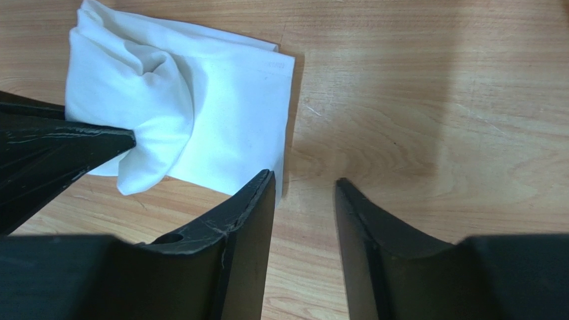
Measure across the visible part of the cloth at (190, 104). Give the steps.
Physical size ≈ 10.1 cm
Endpoints: (65, 92), (287, 114)
Apparent size = √((287 − 65)² + (114 − 92)²) = 223 px
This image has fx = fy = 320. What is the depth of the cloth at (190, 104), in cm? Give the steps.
Depth = focal length × physical size ÷ apparent size = 320 × 10.1 ÷ 223 = 14.5 cm
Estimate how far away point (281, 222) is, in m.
0.17
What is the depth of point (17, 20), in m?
0.19
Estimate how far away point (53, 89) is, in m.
0.20
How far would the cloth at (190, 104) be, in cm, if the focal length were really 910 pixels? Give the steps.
Depth = focal length × physical size ÷ apparent size = 910 × 10.1 ÷ 223 = 41.2 cm
